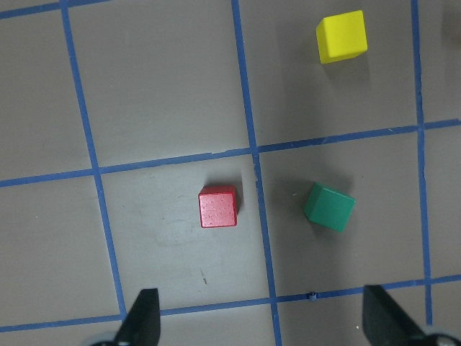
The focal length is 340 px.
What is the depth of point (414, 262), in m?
0.516
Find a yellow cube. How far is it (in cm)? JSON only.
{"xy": [341, 35], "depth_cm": 41.5}
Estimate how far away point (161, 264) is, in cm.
52.4
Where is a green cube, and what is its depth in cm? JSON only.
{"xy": [328, 208], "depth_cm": 44.6}
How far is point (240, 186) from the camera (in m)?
0.497
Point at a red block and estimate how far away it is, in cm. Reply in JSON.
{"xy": [217, 200], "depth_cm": 45.6}
